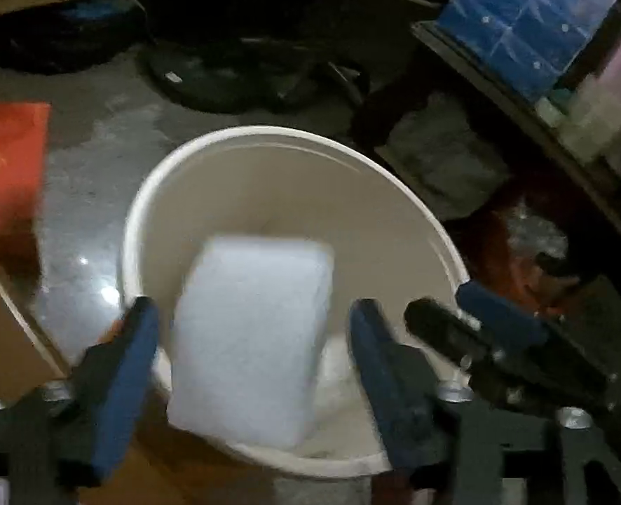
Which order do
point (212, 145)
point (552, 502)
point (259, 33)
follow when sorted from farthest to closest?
point (259, 33)
point (212, 145)
point (552, 502)

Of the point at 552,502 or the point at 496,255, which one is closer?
the point at 552,502

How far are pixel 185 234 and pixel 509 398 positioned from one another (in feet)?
0.913

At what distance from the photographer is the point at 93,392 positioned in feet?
0.255

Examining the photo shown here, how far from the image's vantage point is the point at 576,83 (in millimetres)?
743

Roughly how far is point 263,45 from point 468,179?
2.407ft

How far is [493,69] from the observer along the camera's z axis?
0.766 metres

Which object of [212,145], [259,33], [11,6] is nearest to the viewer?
[212,145]

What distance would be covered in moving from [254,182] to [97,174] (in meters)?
0.583

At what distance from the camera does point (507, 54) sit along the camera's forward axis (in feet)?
2.417

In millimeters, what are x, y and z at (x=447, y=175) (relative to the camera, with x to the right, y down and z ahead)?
(311, -165, 929)

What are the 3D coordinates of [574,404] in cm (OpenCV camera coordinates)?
(10.8, 6.3, 14.3)

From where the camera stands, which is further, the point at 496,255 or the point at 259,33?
the point at 259,33

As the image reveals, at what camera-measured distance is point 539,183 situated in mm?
934

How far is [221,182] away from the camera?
0.336 m

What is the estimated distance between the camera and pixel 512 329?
22.2cm

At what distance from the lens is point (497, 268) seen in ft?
2.991

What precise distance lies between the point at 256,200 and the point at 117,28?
833 millimetres

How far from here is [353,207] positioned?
389 mm

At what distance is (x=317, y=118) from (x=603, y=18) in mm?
830

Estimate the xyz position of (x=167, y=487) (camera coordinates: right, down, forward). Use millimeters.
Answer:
(-62, 111, 172)

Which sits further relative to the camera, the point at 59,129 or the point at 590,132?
the point at 59,129

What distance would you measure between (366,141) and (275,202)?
0.692 meters
